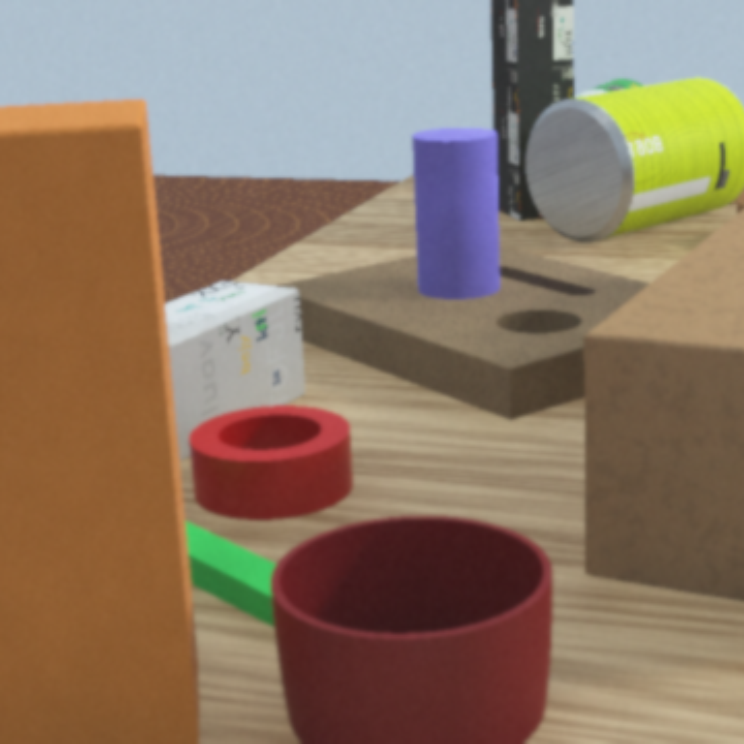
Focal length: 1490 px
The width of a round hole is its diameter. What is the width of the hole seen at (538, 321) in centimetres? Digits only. 3.3
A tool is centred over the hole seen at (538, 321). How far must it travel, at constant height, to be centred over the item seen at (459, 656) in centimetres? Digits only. 24.9
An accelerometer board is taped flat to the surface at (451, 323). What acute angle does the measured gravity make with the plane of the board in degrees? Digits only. 90
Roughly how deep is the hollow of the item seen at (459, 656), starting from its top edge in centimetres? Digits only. 3.1
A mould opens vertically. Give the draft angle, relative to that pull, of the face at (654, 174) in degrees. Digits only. 0
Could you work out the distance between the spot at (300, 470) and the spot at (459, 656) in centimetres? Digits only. 14.8
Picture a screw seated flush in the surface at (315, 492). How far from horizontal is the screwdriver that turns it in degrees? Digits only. 0
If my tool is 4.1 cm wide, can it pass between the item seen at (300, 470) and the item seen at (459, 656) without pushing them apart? Yes.
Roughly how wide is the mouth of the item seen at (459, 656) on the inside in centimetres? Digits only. 5.8
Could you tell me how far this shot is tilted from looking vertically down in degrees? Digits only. 72
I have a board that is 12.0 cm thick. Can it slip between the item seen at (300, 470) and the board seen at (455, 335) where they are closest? No.
